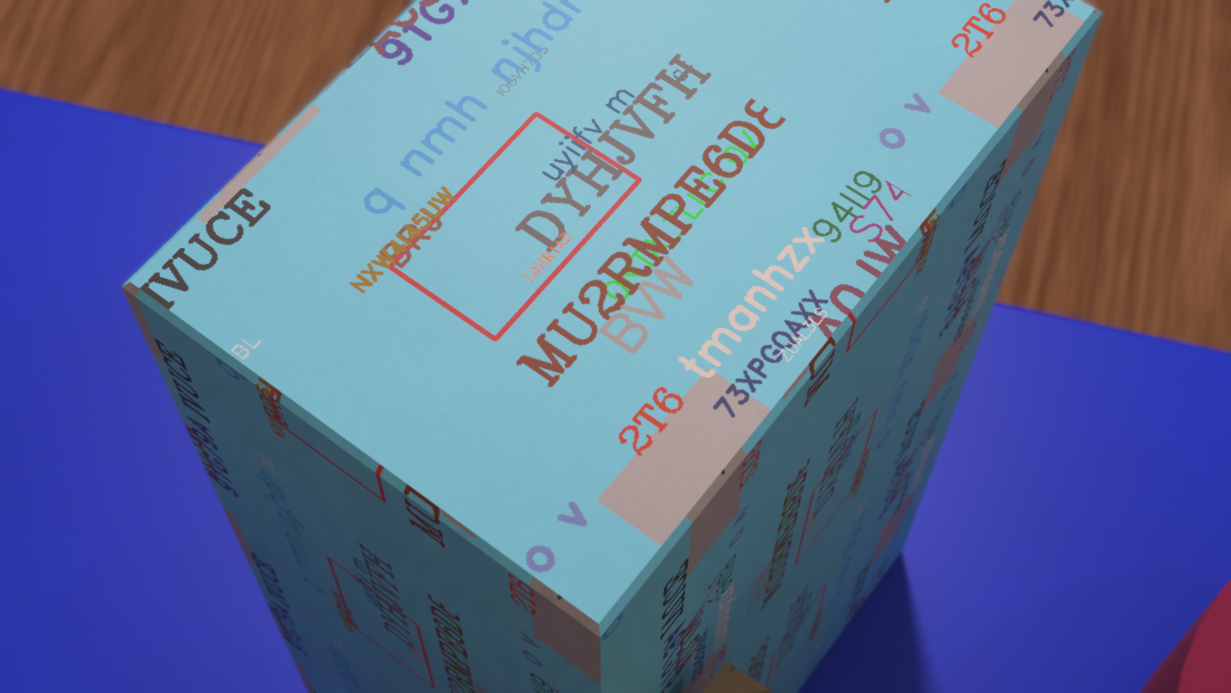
In camera coordinates, pixel (919, 126) has a depth of 21cm.
Relative to the camera, pixel (810, 465) sits at a depth of 22cm.
The depth of pixel (283, 540) is 24cm.
The camera sees pixel (896, 543) at a depth of 35cm.
Pixel (763, 521) has a depth from the camera of 22cm.
In camera coordinates, pixel (487, 225) has a depth of 20cm.
The real-world distance between pixel (814, 368) and pixel (283, 540) is approximately 8cm.
